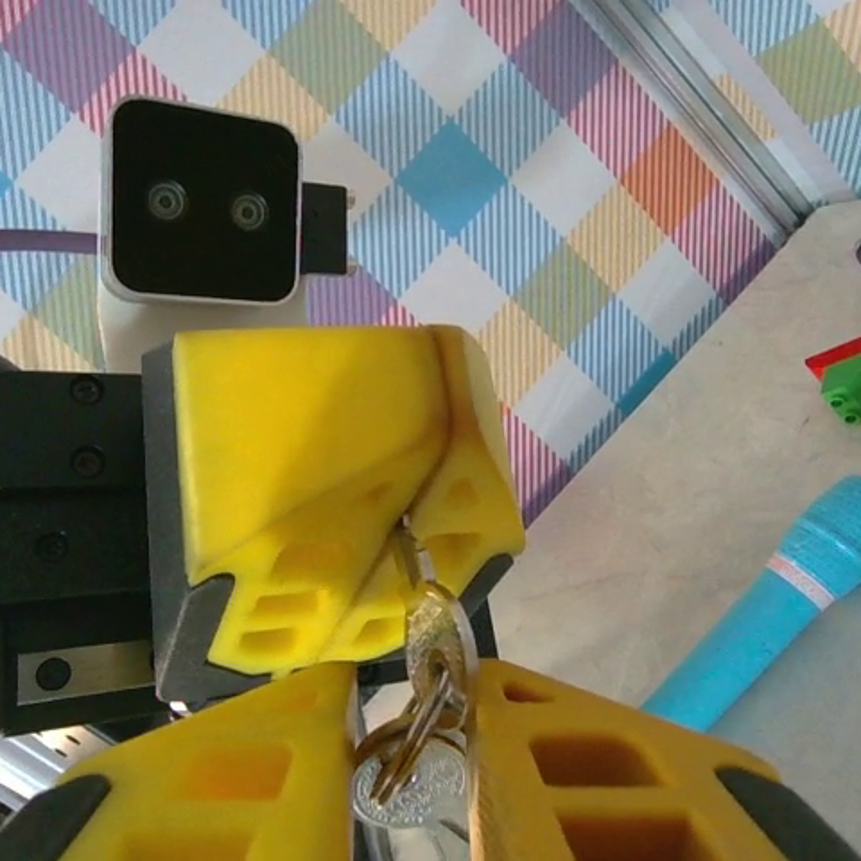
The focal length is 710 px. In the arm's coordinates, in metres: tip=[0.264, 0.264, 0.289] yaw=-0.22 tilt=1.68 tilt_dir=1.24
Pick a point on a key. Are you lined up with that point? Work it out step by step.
Key: pixel (426, 619)
Spot straight below the gripper: (410, 698)
Gap right in the image ≈ 0.011 m
Gap up in the image ≈ -0.004 m
Image right, in the arm's axes = (cos(yaw), sin(yaw)) = (cos(-0.22), sin(-0.22)) = (0.976, -0.218)
Image up, in the arm's axes = (-sin(yaw), cos(yaw)) = (0.218, 0.976)
Move = gap right · image right + gap up · image up = 0.011 · (0.976, -0.218) + (-0.004) · (0.218, 0.976) = (0.010, -0.006) m
Target = tip + move = (0.264, 0.264) + (0.010, -0.006) = (0.274, 0.258) m
Length of the move = √(0.010² + (-0.006)²) = 0.012 m
Lined up (within 0.02 m)? 0.012 < 0.02, so yes
